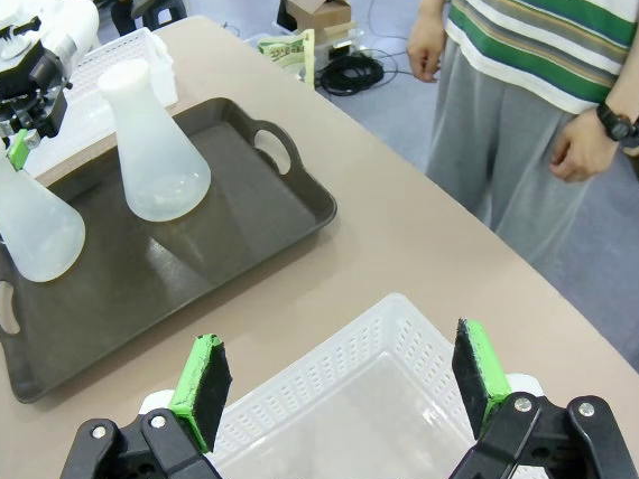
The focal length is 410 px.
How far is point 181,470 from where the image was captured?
7.8cm

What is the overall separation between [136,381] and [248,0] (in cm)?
348.6

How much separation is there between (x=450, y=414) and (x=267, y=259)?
21.4cm

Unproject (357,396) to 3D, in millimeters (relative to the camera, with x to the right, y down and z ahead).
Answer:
(30, 130, 317)

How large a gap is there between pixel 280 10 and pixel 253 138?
2.078m

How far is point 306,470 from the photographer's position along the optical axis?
0.283 metres

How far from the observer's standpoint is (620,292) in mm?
1229

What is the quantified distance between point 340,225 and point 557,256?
4.143 feet

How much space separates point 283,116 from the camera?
54.4cm

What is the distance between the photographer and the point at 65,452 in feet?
0.957

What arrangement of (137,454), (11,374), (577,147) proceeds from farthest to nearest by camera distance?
1. (577,147)
2. (11,374)
3. (137,454)

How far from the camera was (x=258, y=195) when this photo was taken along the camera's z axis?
456 millimetres

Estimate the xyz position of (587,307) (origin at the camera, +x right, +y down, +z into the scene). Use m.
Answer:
(0.957, 0.241, 1.215)

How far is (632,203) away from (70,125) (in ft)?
6.740

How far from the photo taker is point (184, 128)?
0.525m

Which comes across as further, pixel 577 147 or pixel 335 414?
pixel 577 147

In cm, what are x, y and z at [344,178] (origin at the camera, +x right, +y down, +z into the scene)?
(2.9, -7.1, 46.6)

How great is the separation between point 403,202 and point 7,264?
50.0 cm

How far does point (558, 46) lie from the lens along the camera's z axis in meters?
0.422

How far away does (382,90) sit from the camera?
2.065 m

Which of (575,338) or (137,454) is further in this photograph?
(575,338)

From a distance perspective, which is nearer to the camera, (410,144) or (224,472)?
(224,472)

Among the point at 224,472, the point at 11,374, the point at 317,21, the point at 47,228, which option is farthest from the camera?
the point at 317,21
